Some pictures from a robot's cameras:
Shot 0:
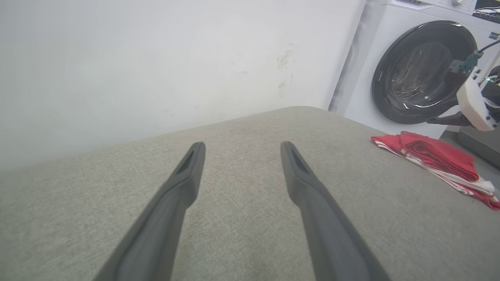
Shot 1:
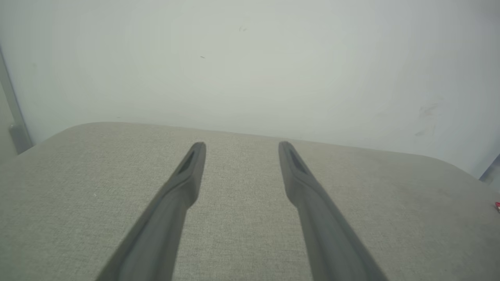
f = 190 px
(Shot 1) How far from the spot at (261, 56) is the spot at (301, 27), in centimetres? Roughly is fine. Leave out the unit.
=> 14
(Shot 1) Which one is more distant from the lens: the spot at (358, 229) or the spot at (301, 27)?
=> spot at (301, 27)
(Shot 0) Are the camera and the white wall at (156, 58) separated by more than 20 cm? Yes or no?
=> Yes.
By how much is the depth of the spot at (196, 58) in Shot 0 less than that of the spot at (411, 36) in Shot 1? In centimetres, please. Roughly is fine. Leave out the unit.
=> 10
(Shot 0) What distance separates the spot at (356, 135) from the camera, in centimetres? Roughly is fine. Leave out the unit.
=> 42
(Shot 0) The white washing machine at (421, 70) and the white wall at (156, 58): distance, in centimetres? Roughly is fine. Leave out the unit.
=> 112
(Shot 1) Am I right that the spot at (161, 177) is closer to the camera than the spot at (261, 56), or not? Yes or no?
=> Yes.
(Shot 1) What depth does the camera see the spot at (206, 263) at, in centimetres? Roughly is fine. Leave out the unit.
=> 20
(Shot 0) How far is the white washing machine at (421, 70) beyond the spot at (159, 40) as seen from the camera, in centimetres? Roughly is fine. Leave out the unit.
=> 46
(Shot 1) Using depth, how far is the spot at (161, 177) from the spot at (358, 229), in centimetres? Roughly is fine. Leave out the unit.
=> 30
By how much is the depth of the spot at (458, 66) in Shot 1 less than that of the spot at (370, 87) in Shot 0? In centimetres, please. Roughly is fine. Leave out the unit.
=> 29
